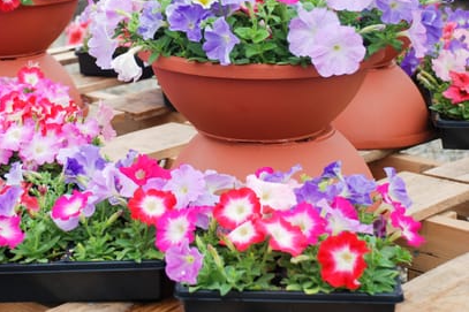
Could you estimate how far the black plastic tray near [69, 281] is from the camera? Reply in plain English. Its depth is about 1.91m.
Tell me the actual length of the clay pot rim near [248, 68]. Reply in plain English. Around 0.31m, longest side.
